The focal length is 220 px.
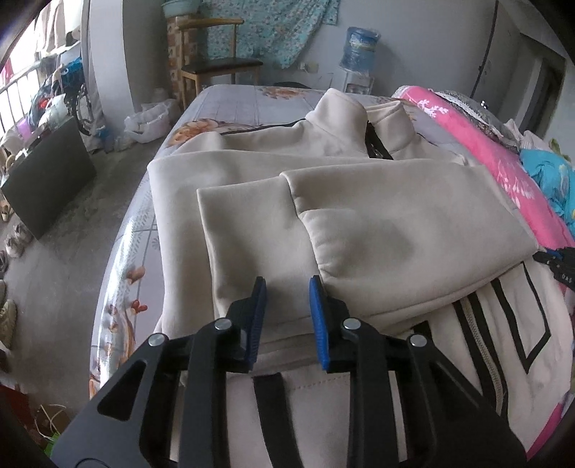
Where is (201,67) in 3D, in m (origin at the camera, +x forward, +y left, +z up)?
(0.899, 0.479, 0.900)

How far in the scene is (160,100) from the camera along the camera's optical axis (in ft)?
3.960

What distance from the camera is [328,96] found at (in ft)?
0.795

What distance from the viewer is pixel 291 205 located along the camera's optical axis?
153 mm

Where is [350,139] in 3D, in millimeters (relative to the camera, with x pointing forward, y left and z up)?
(242, -75, 110)

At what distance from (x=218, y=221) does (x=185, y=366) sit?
3.64 inches

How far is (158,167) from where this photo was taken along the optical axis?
0.562 ft

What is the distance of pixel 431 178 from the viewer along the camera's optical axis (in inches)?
8.22

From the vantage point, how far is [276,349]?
0.105 metres

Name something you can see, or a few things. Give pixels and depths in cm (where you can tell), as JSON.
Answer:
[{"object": "water bottle", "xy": [359, 47]}, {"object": "beige jacket", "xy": [359, 223], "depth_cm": 15.0}, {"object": "black box", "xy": [47, 179]}, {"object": "wooden chair", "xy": [215, 68], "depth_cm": 89.7}]

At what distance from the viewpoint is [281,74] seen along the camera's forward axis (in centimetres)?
155.4

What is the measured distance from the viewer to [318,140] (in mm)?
242

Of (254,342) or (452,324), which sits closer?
(254,342)

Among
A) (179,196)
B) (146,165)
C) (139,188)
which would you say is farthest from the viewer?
(146,165)

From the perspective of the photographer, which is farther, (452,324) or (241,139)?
(241,139)

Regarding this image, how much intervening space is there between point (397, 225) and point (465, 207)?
11.7 cm

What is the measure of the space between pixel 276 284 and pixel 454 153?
42.4 centimetres

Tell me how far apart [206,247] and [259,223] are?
0.122 feet
